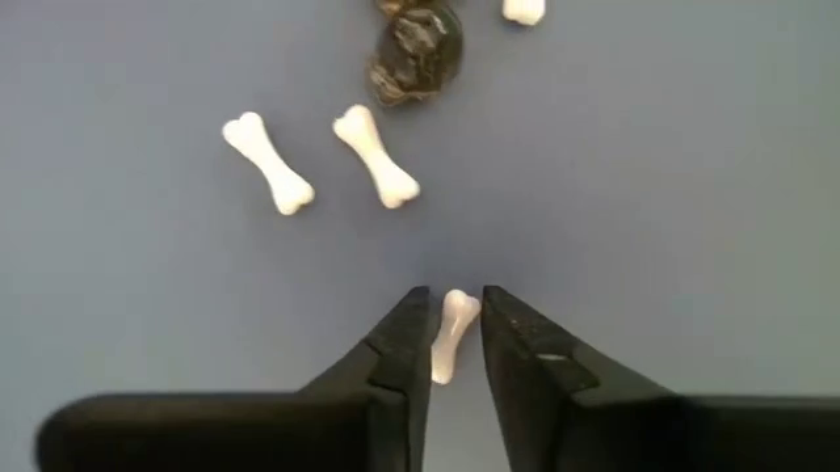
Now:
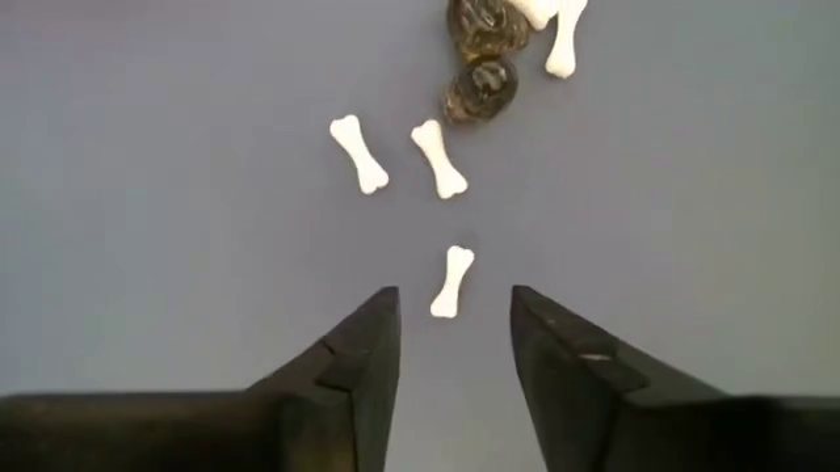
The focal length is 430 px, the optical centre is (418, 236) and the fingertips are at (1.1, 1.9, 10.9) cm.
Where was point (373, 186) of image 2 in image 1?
[294, 204]
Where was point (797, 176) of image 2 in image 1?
out of view
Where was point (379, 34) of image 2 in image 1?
[273, 0]
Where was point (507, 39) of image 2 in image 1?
out of view
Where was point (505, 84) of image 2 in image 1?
[445, 40]
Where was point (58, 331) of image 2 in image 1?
out of view
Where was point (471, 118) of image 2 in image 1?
[409, 94]
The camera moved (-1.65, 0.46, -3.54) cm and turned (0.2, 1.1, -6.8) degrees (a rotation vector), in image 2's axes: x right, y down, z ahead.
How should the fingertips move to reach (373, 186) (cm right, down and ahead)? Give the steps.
Same point in image 1: (294, 204)
Lens distortion: small
Corrected for the turn = (294, 204) rotated by (-0.2, -1.1, 6.8) degrees = (290, 190)
Shift in x = 290 - 373 = -83 px
Pixels from centre = 290 - 418 = -128 px
Depth = (focal length × move right - pixels from centre × move ahead) / shift = (430 × (-1.65) - (-128) × (-3.54)) / (-83) = (-709.5 - 453.12) / (-83) = -1162.62 / (-83) = 14.0 cm
Right of the camera = (x - centre x) × depth / focal length = (373 - 418) × 14.0 / 430 = -1.5 cm
Down from the camera = (y - centre y) × depth / focal length = (186 - 236) × 14.0 / 430 = -1.6 cm
Offset = (right, down, depth) - fingertips = (-1.5, -1.6, 14.0) - (1.1, 1.9, 10.9) = (-2.6, -3.5, 3.1) cm
Between the fingers? no
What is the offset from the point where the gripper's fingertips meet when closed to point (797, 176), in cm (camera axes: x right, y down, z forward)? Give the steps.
Same point in image 1: out of view, so can't triangulate
Depth ≈ 14.1 cm
Right of the camera ≈ 12.6 cm
Down from the camera ≈ -2.0 cm
Offset = (right, down, depth) - fingertips = (12.6, -2.0, 14.1) - (1.1, 1.9, 10.9) = (11.5, -3.9, 3.2) cm
Between the fingers? no
